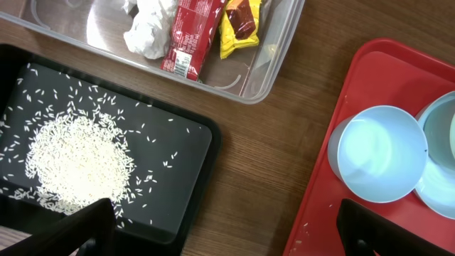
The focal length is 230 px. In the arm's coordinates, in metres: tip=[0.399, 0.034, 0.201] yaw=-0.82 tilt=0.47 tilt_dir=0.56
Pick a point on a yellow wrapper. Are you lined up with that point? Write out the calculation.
Yellow wrapper: at (231, 43)
Spot straight below the gripper: (212, 154)
Offset right in the image: about 0.021 m
Offset up in the image: about 0.137 m
Image right, in the arm's axes = (cos(yaw), sin(yaw)) = (cos(-0.82), sin(-0.82)) = (0.682, -0.731)
Image up, in the arm's axes = (-sin(yaw), cos(yaw)) = (0.731, 0.682)
Move = offset right * image right + offset up * image up = 0.021 * (0.682, -0.731) + 0.137 * (0.731, 0.682) = (0.114, 0.078) m
New position = tip + move = (0.399, 0.034) + (0.114, 0.078) = (0.513, 0.112) m
Length of the move = sqrt(0.114^2 + 0.078^2) = 0.138 m
Lined up (within 0.02 m)? 0.138 >= 0.02, so no
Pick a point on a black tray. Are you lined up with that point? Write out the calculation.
Black tray: at (141, 240)
Spot straight below the gripper: (212, 154)
Offset right in the image: about -0.090 m
Offset up in the image: about -0.109 m
Image right, in the arm's axes = (cos(yaw), sin(yaw)) = (cos(-0.82), sin(-0.82)) = (0.682, -0.731)
Image up, in the arm's axes = (-sin(yaw), cos(yaw)) = (0.731, 0.682)
Move = offset right * image right + offset up * image up = -0.090 * (0.682, -0.731) + (-0.109) * (0.731, 0.682) = (-0.141, -0.009) m
New position = tip + move = (0.399, 0.034) + (-0.141, -0.009) = (0.258, 0.025) m
Length of the move = sqrt((-0.141)^2 + (-0.009)^2) = 0.141 m
Lined up (within 0.02 m)? 0.141 >= 0.02, so no
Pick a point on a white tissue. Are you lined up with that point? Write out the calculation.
White tissue: at (147, 38)
Spot straight below the gripper: (212, 154)
Offset right in the image: about -0.068 m
Offset up in the image: about 0.125 m
Image right, in the arm's axes = (cos(yaw), sin(yaw)) = (cos(-0.82), sin(-0.82)) = (0.682, -0.731)
Image up, in the arm's axes = (-sin(yaw), cos(yaw)) = (0.731, 0.682)
Move = offset right * image right + offset up * image up = -0.068 * (0.682, -0.731) + 0.125 * (0.731, 0.682) = (0.045, 0.135) m
New position = tip + move = (0.399, 0.034) + (0.045, 0.135) = (0.444, 0.169) m
Length of the move = sqrt(0.045^2 + 0.135^2) = 0.142 m
Lined up (within 0.02 m)? 0.142 >= 0.02, so no
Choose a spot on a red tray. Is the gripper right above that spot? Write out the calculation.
Red tray: at (397, 77)
Spot straight below the gripper: (212, 154)
Offset right in the image: about 0.264 m
Offset up in the image: about 0.110 m
Image right, in the arm's axes = (cos(yaw), sin(yaw)) = (cos(-0.82), sin(-0.82)) = (0.682, -0.731)
Image up, in the arm's axes = (-sin(yaw), cos(yaw)) = (0.731, 0.682)
Move = offset right * image right + offset up * image up = 0.264 * (0.682, -0.731) + 0.110 * (0.731, 0.682) = (0.260, -0.118) m
New position = tip + move = (0.399, 0.034) + (0.260, -0.118) = (0.659, -0.084) m
Length of the move = sqrt(0.260^2 + (-0.118)^2) = 0.286 m
Lined up (within 0.02 m)? 0.286 >= 0.02, so no
